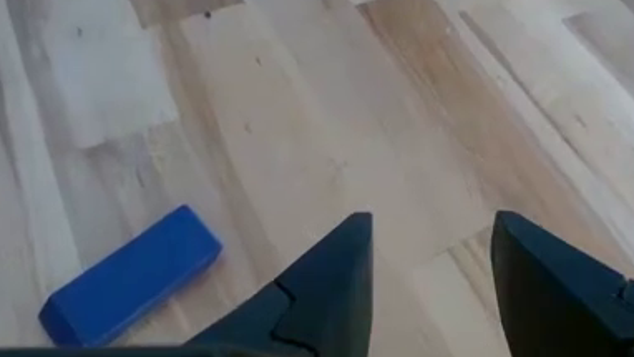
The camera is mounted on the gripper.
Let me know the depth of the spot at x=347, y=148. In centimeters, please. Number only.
20.0
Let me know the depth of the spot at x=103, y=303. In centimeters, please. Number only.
16.2
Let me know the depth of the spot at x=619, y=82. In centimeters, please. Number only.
22.5
